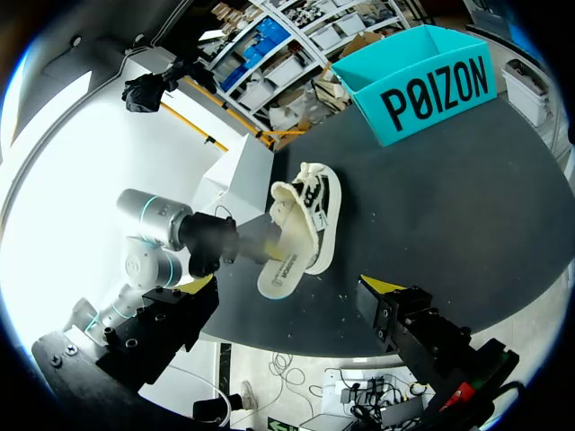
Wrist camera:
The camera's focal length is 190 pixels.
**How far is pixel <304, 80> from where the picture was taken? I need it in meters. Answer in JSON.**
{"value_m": 2.031}

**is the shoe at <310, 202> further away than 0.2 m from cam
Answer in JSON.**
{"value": true}

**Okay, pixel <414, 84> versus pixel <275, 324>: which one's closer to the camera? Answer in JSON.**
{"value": "pixel <414, 84>"}

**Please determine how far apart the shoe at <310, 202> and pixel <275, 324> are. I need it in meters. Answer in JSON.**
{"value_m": 0.274}

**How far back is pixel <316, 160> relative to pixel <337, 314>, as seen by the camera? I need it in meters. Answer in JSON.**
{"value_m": 0.248}

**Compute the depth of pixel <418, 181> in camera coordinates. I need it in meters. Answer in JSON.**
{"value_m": 0.294}

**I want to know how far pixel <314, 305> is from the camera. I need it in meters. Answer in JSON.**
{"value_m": 0.330}

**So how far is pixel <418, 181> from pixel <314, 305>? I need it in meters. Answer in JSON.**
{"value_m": 0.308}

